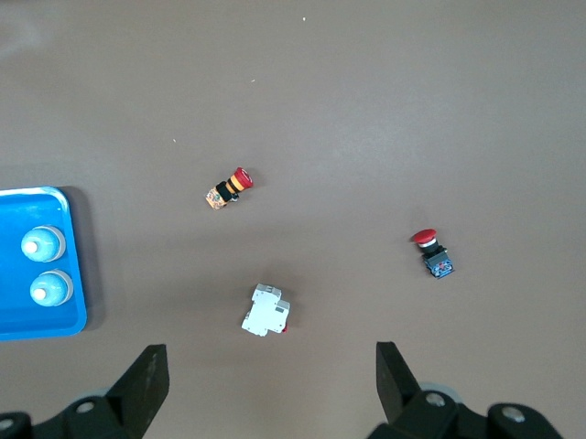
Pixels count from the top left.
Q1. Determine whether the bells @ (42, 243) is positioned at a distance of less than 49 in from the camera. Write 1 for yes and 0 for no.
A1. 1

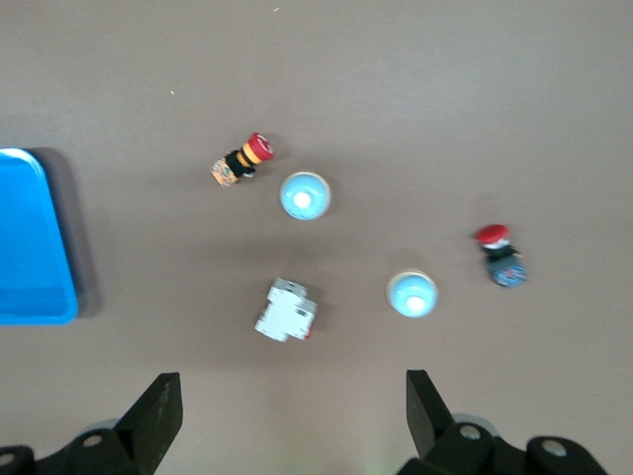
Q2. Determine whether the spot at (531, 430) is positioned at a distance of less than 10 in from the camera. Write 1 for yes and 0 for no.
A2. 0

